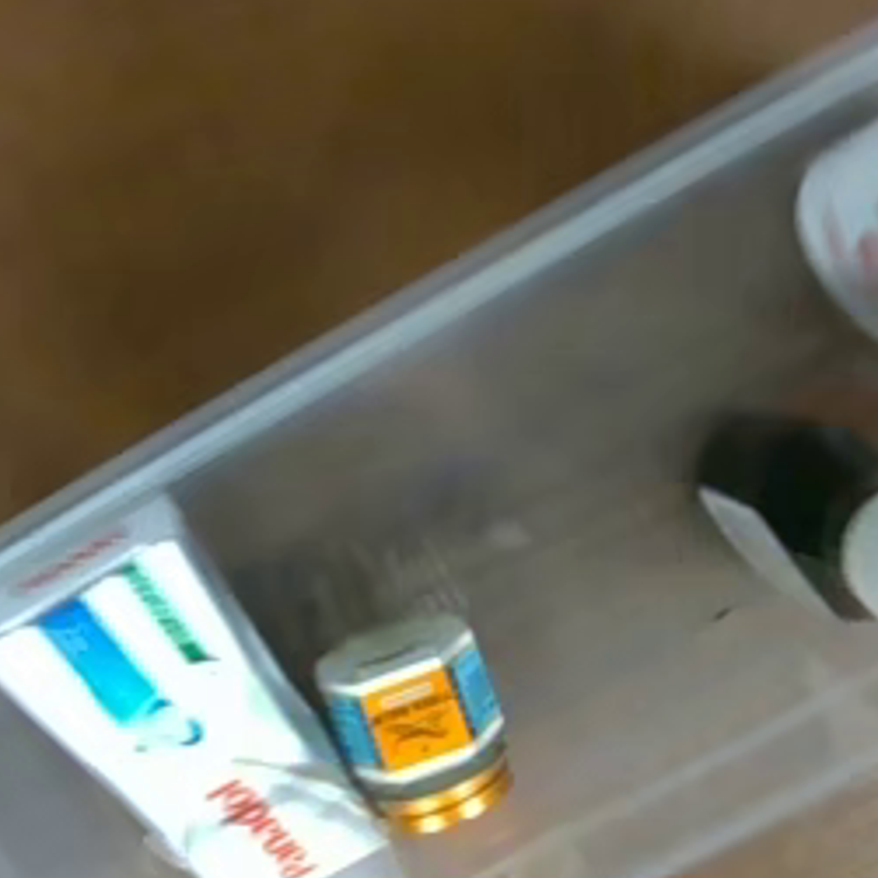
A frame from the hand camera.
Query: Is the gold-lidded jar wider than what fits between fingers that open to 2 centimetres? (Y/N)
Result: Y
Query: With respect to the picture, does the gold lid head down or up to reach the container at 484,428?
Result: Up
Query: how far and which way, in camera directions (left/right, up/down, forward/back), is the container at 484,428 from the gold-lidded jar at 407,690?
Result: Right: 2.2 centimetres; up: 7.3 centimetres; forward: 3.0 centimetres
